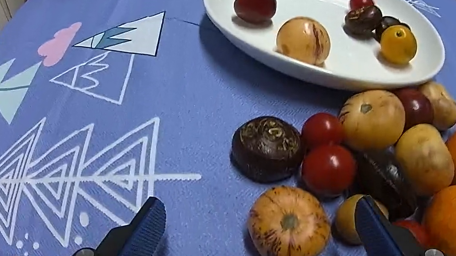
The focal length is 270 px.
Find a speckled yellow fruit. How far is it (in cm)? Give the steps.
Location: (302, 41)
Edge pixels: (279, 29), (330, 50)
Size in the image = sqrt((330 - 279)^2 + (50 - 29)^2) = 55 px
Actual size: about 4.3 cm
Depth = focal length * actual size / size in the image = 270 * 4.3 / 55 = 21.1 cm
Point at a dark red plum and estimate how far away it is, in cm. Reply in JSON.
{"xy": [254, 2], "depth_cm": 23.8}
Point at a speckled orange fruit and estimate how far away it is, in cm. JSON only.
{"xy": [288, 225], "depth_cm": 11.9}
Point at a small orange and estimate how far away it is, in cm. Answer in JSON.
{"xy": [398, 45], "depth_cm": 22.3}
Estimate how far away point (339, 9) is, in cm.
31.1
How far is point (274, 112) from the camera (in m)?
0.200
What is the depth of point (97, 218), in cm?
13.4
